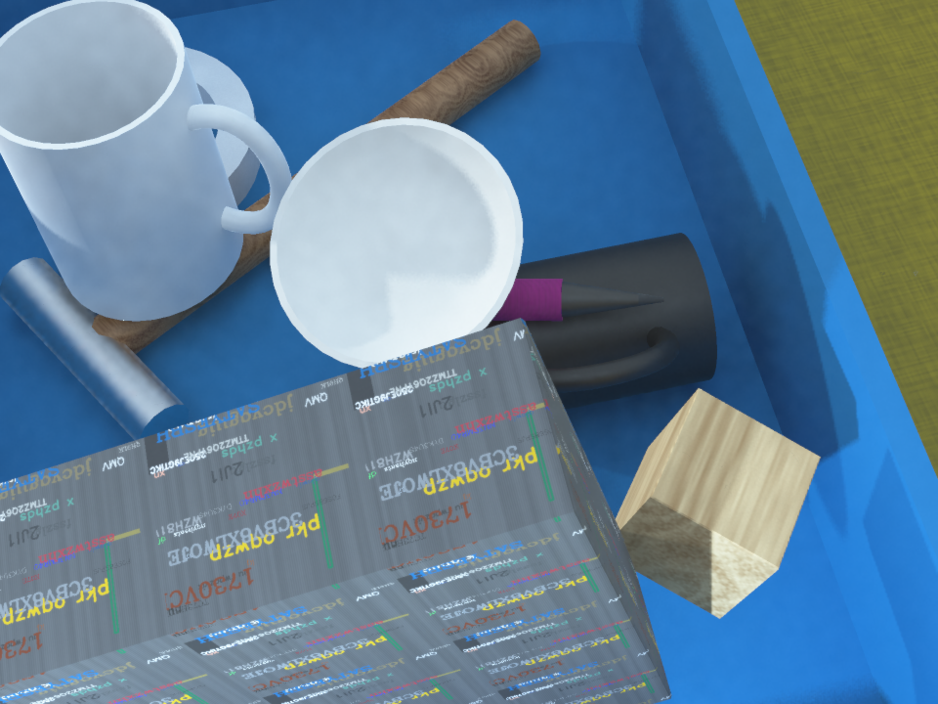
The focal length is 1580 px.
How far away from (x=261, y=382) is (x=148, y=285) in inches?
2.83

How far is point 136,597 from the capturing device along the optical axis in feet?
1.347

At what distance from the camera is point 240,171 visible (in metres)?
0.770

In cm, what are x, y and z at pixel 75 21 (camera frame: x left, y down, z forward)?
(16.7, -14.1, 67.3)

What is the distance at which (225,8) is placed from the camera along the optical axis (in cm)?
85.2

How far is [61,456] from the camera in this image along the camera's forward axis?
0.710 m

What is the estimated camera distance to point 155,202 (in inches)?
25.84

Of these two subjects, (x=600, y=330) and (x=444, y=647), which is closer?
(x=444, y=647)

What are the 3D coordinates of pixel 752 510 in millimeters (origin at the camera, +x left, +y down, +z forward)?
(-99, 55, 550)

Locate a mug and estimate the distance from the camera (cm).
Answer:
(138, 182), 64.3 cm

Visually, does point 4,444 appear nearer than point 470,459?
No

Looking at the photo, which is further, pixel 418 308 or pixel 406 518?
pixel 418 308

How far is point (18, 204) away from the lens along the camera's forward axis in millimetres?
787

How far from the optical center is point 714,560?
0.555 meters

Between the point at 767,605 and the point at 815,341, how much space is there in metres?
0.115

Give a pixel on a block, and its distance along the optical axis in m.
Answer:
(714, 504), 0.547 m

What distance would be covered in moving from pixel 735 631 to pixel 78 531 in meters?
0.324

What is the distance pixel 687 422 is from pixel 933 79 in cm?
34.5

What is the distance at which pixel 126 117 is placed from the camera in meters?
0.723
